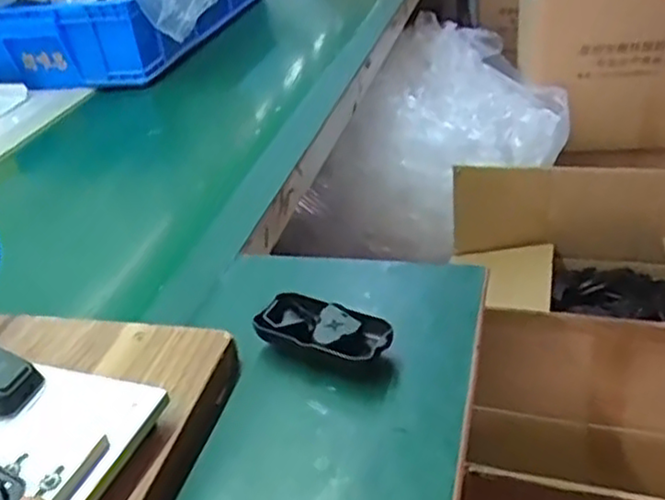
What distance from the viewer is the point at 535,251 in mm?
1195

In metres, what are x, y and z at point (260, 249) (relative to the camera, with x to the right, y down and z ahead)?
(-0.079, -0.001, 0.773)

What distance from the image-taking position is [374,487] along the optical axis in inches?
18.19

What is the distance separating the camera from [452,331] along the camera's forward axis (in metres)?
0.585

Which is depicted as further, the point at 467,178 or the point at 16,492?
the point at 467,178

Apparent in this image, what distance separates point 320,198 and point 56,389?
881mm

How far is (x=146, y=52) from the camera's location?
1188 millimetres

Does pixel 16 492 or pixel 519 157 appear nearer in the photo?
pixel 16 492

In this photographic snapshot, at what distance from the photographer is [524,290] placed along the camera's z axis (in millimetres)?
1143

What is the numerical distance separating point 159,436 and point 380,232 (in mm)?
895

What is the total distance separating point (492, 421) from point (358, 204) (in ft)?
1.640

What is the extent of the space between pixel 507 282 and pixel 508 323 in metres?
0.301

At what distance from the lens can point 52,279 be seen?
1.228 m

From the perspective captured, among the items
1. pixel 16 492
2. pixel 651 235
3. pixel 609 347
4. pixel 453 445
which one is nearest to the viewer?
pixel 16 492

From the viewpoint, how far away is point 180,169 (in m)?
1.349

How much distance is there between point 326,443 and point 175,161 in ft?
3.135

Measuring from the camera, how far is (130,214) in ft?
4.255

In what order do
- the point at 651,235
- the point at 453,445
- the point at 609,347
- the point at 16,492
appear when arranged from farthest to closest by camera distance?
the point at 651,235 → the point at 609,347 → the point at 453,445 → the point at 16,492

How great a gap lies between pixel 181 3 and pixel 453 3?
1213 millimetres

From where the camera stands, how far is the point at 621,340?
2.745ft

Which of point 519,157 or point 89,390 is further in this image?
point 519,157

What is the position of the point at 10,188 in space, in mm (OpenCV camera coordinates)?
(-531, -101, 1166)

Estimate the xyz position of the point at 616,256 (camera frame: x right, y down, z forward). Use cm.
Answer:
(49.0, 1.2, 122.0)
